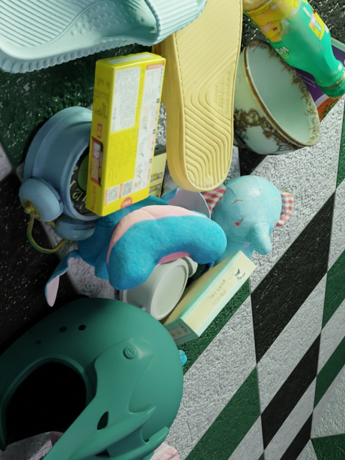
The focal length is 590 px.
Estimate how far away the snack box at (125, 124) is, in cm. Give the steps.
Edges: (131, 54), (112, 212)
Real size ≈ 15.7 cm
Size in the image = √((131 − 112)² + (212 − 54)²) = 159 px
Depth = focal length × real size / size in the image = 590 × 15.7 / 159 = 58.3 cm
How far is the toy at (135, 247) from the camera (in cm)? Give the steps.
Edges: (45, 289), (223, 230)
Real size ≈ 21.2 cm
Size in the image = √((223 − 45)² + (289 − 230)²) = 188 px
Depth = focal length × real size / size in the image = 590 × 21.2 / 188 = 66.5 cm
